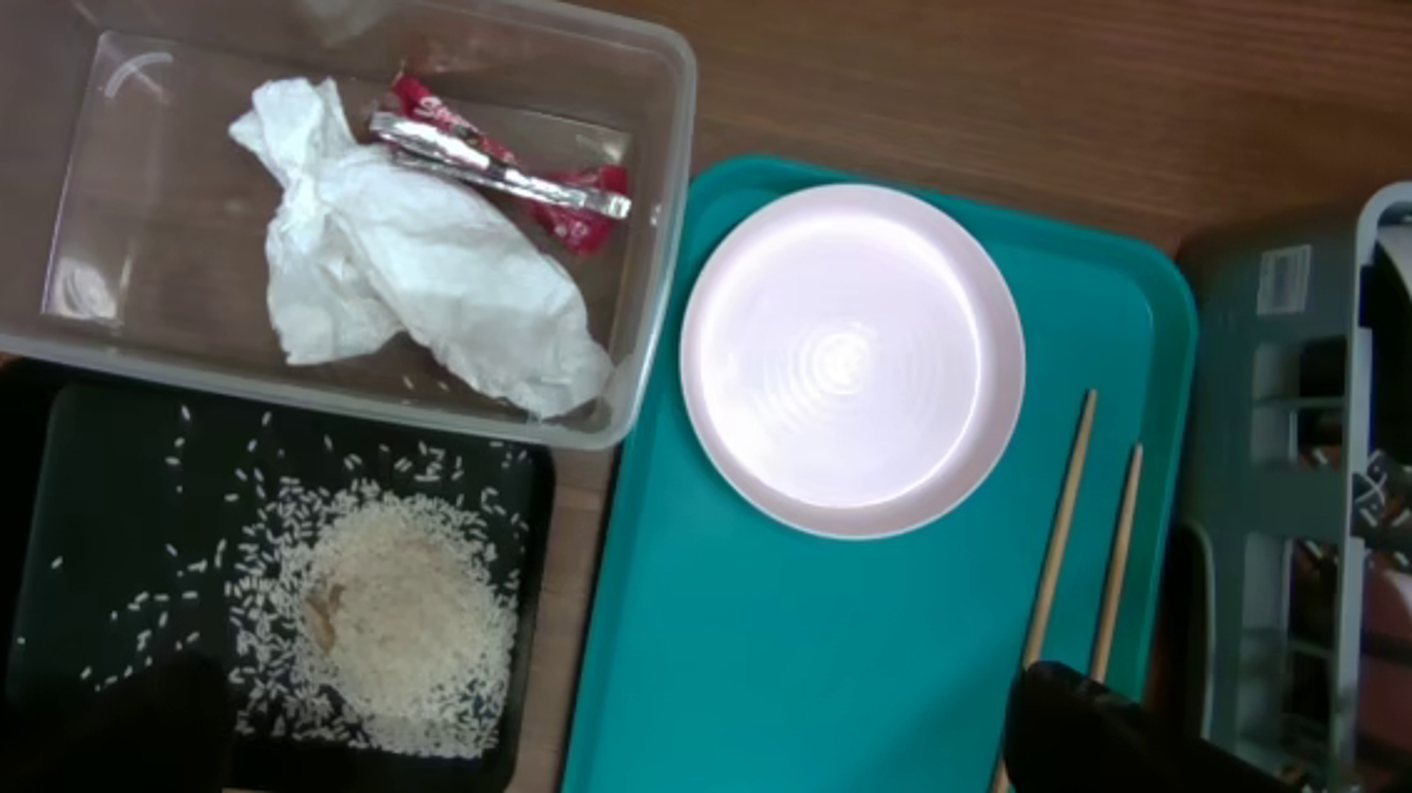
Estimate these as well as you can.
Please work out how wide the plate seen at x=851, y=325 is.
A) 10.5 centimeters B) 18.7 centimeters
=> B) 18.7 centimeters
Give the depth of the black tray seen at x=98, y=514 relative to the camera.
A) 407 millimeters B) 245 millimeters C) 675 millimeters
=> A) 407 millimeters
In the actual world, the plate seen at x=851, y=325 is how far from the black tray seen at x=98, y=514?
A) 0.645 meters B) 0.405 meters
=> B) 0.405 meters
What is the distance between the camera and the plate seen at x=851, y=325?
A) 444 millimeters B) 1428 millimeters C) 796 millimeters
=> A) 444 millimeters
